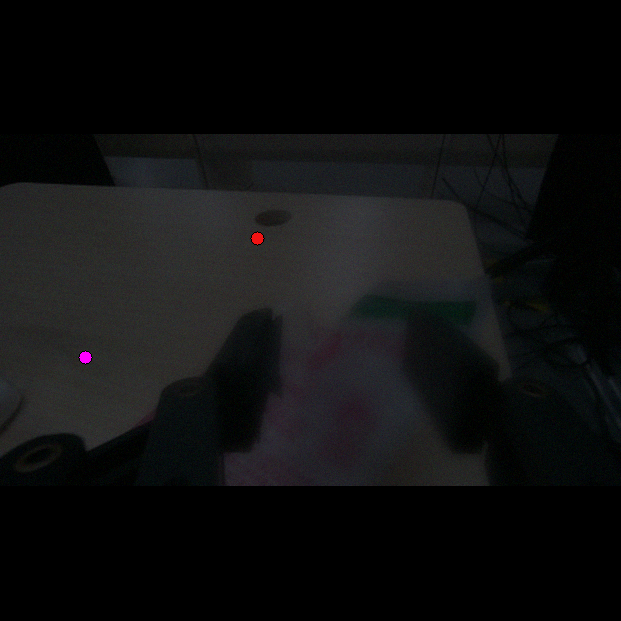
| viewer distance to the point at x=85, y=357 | 26 cm |
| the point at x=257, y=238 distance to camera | 40 cm |
